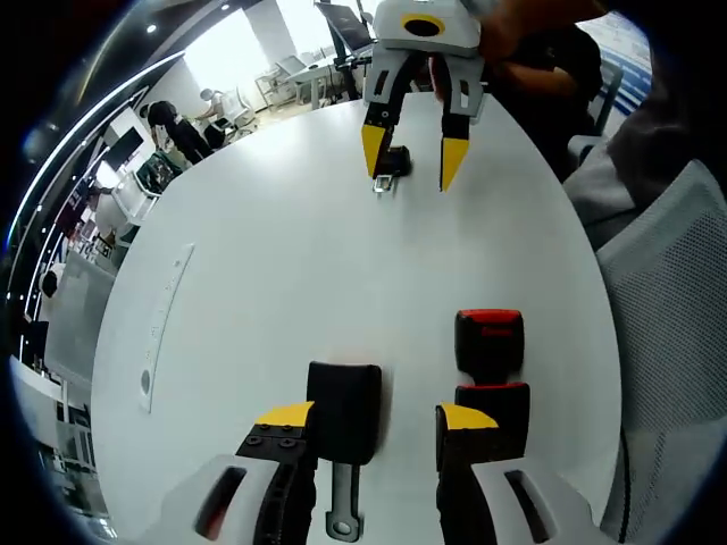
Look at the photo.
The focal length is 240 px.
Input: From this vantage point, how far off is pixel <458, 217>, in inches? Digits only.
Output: 9.0
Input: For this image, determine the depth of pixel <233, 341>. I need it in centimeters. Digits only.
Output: 22.4
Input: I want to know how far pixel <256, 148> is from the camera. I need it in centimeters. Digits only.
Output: 45.5
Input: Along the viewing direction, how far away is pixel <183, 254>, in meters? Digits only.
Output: 0.332
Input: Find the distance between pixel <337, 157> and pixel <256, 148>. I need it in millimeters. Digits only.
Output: 291
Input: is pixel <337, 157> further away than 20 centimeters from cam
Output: yes
